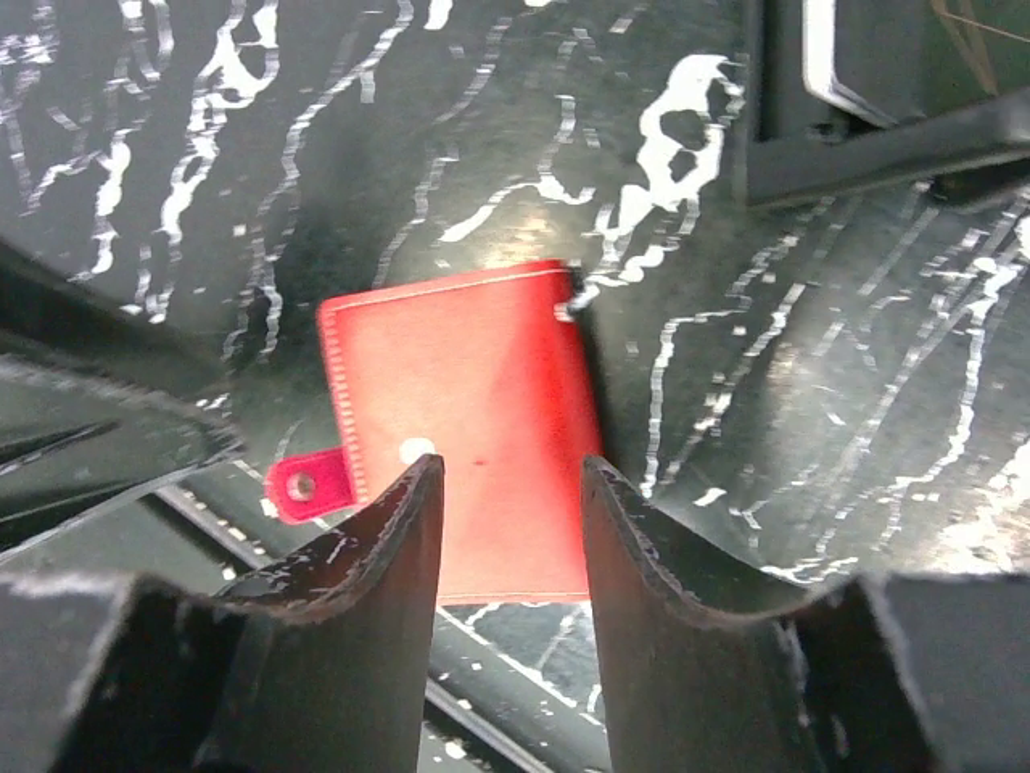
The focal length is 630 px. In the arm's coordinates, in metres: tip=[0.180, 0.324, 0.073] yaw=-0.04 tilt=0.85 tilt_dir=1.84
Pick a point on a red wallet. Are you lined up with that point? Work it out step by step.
Red wallet: at (462, 369)
Spot straight below the gripper: (562, 447)
Offset right in the picture ≈ -0.031 m
Offset up in the picture ≈ 0.023 m
Picture right, in the arm's axes = (cos(yaw), sin(yaw)) = (cos(-0.04), sin(-0.04)) = (0.999, -0.040)
Picture up, in the arm's axes = (-sin(yaw), cos(yaw)) = (0.040, 0.999)
Move = offset right × picture right + offset up × picture up = -0.031 × (0.999, -0.040) + 0.023 × (0.040, 0.999) = (-0.030, 0.024) m
Target = tip + move = (0.180, 0.324) + (-0.030, 0.024) = (0.150, 0.348) m
Length of the move = √((-0.030)² + 0.024²) = 0.038 m
Lined up (within 0.02 m)? 0.038 ≥ 0.02, so no
